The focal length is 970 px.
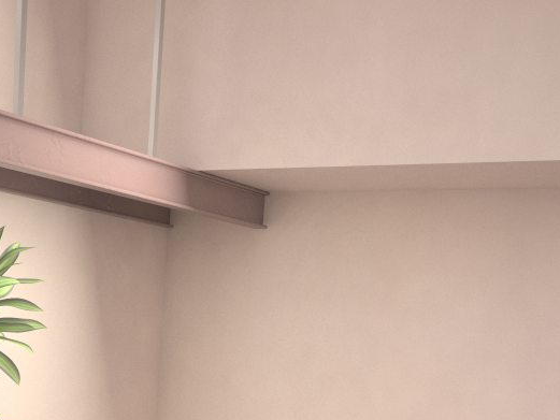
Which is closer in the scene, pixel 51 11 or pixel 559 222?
pixel 559 222

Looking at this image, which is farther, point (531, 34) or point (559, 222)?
point (559, 222)

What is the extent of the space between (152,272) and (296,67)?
170 cm

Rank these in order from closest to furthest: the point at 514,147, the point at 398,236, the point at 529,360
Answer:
1. the point at 514,147
2. the point at 529,360
3. the point at 398,236

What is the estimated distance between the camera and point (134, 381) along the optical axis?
5908 mm

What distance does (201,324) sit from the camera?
5.98 m

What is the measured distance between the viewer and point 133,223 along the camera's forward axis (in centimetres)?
595

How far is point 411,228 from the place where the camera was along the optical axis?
5.33 meters

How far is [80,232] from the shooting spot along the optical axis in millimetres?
5569

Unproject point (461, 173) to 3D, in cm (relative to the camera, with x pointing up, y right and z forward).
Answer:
(16, 85, 475)

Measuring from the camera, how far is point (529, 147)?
4.34 metres

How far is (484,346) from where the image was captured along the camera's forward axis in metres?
5.00

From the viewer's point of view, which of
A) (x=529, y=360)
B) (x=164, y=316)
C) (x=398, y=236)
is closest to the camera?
(x=529, y=360)

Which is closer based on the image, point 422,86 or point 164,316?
point 422,86

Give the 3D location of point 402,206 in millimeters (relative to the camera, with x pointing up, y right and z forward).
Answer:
(9, 653, 5374)

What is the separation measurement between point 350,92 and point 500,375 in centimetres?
157

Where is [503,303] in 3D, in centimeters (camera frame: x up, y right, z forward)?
(-47, 113, 498)

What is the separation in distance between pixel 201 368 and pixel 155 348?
0.35 m

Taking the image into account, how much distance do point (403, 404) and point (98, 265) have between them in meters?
1.91

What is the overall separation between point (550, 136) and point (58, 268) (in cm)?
267

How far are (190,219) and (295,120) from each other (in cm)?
137

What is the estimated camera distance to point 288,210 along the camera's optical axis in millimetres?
5758

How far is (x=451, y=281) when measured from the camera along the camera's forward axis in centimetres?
515
